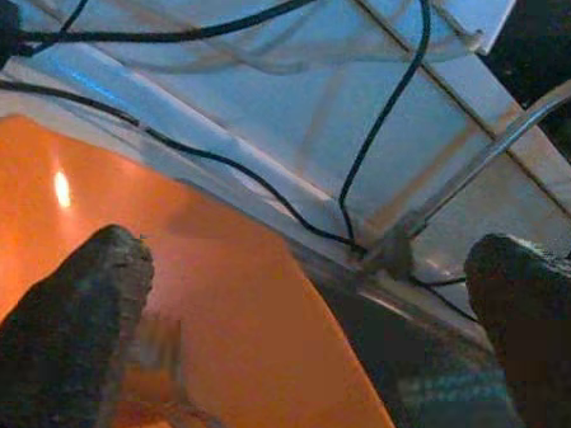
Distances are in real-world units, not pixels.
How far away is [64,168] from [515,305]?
0.18 meters

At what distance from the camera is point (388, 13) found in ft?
1.44

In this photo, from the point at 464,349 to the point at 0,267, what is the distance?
1.847ft

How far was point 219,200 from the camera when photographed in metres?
0.44

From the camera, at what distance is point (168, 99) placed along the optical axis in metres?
0.45

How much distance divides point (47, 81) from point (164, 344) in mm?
246

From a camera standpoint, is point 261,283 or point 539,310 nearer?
point 539,310

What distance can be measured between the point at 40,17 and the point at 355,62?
0.26 m

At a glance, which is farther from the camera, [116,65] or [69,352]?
[116,65]

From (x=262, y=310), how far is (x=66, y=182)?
0.12 m

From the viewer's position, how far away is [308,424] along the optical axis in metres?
0.23

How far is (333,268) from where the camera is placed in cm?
52.0

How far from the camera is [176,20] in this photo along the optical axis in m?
0.40

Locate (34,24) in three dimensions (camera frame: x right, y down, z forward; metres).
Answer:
(-0.185, -0.139, 0.372)

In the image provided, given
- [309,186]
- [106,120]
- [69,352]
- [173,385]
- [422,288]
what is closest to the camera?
[69,352]

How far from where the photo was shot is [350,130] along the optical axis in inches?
20.29

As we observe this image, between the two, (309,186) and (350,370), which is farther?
(309,186)

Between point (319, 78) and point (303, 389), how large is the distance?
1.004 feet

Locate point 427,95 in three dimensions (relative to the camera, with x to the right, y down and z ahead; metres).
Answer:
(0.139, -0.115, 0.511)

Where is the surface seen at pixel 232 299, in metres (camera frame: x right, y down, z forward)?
(-0.028, 0.045, 0.269)

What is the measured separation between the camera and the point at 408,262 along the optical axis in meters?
0.53

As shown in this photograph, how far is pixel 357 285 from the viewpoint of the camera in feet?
1.75

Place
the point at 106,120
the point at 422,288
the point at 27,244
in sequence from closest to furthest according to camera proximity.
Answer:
the point at 27,244 → the point at 106,120 → the point at 422,288
